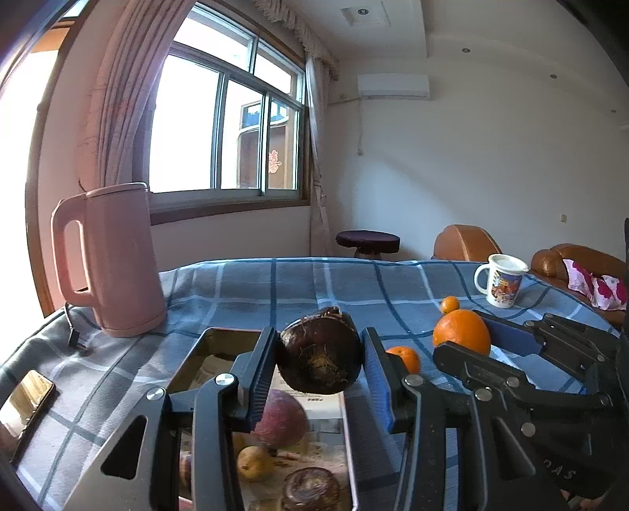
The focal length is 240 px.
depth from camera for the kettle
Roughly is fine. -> around 10 in
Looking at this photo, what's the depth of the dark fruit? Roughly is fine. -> around 4 in
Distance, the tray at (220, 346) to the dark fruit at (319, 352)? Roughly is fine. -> around 8 in
